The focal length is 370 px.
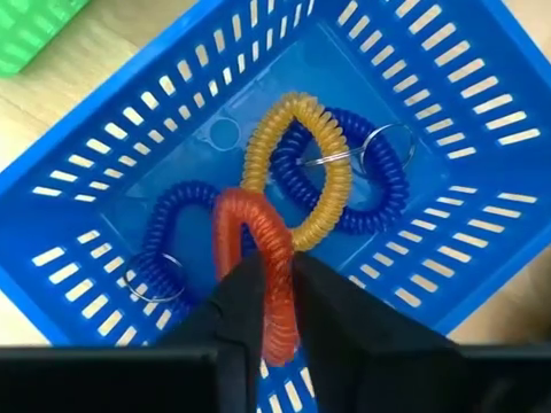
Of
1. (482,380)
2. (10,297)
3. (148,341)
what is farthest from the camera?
(148,341)

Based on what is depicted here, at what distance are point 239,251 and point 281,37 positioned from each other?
0.085 m

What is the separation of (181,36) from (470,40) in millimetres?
86

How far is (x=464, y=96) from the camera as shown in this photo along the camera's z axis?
13.4cm

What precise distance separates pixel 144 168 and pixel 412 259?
110 millimetres

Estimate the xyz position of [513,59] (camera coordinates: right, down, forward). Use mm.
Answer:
(68, -43, 112)

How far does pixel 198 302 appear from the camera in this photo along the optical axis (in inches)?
6.10

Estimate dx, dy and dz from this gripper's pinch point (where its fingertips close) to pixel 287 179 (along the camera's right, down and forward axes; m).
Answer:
(0.003, -0.028, 0.037)

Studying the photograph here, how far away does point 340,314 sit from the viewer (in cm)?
6.9

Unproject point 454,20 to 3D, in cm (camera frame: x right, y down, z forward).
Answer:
(5.4, -5.6, 11.6)

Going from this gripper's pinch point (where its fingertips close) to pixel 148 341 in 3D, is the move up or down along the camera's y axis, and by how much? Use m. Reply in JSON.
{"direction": "down", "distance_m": 0.028}

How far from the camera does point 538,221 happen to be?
0.117 m

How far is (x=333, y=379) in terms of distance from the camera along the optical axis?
7.3cm

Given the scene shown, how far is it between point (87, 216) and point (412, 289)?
0.121 meters

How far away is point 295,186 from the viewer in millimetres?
147

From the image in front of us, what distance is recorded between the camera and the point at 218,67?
0.128m

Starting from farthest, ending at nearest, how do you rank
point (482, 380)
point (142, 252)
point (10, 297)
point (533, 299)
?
point (533, 299), point (142, 252), point (10, 297), point (482, 380)

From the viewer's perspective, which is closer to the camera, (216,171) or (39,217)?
(39,217)

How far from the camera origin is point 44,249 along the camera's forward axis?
0.363ft

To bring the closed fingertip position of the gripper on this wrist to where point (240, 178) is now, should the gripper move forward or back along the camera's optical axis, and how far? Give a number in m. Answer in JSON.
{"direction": "forward", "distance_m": 0.046}

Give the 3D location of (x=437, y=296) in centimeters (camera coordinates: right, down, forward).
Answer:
(5.0, 2.8, 12.0)

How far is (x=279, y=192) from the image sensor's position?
0.157m

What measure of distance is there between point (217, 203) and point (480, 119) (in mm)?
96

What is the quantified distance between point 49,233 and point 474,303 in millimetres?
132

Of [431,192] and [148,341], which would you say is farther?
[431,192]

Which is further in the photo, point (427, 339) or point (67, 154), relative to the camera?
point (67, 154)

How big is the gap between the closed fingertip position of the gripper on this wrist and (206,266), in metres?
0.057
